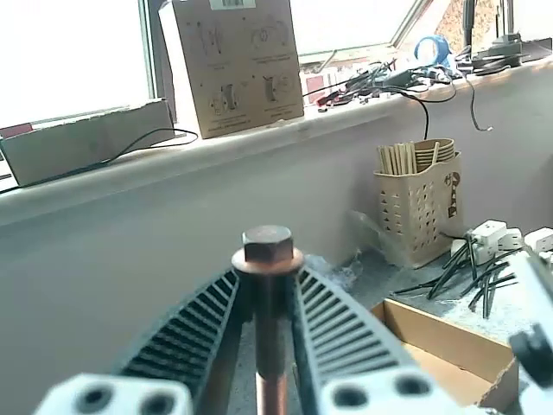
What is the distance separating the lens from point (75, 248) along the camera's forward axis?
0.455m

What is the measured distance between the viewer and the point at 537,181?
1044 mm

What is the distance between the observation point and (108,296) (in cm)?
48.2

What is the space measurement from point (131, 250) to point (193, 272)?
0.092 meters

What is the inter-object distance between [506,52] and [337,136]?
1.898 ft

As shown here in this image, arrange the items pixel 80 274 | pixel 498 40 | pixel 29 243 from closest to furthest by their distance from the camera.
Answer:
pixel 29 243 < pixel 80 274 < pixel 498 40

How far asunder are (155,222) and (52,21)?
0.506m

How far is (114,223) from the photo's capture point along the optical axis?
1.561ft

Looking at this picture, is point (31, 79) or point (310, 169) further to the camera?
point (31, 79)

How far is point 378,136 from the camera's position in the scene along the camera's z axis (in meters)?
0.712

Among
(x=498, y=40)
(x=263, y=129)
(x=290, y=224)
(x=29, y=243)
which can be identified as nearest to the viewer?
(x=29, y=243)

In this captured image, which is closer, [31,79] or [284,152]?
[284,152]

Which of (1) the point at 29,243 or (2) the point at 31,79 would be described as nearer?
(1) the point at 29,243

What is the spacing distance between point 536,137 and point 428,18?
613 mm

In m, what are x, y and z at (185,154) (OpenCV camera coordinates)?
(-0.116, -0.067, 0.495)

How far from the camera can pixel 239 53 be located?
1.911 feet

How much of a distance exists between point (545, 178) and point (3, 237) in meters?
1.224

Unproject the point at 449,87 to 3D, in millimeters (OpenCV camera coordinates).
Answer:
(339, -234, 766)

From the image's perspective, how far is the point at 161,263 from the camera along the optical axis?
51.4 cm

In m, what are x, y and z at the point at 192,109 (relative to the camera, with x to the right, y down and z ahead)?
(-0.123, -0.143, 0.569)

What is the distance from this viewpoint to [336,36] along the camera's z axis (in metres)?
1.258

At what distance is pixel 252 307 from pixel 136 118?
42.8 cm

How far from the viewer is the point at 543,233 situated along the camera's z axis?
23.76 inches
